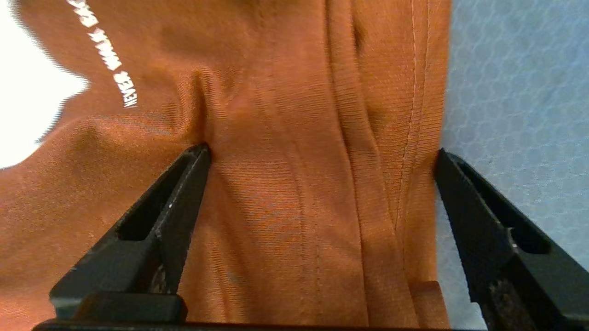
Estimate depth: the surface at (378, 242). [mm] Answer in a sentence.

From the viewpoint of this photo, the surface at (378, 242) is 124 millimetres away.

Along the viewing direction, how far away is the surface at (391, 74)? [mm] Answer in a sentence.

The distance from the camera to the surface at (391, 74) comes out to 113 millimetres.

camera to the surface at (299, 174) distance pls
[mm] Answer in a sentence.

The scene depth at the surface at (299, 174) is 123 millimetres.

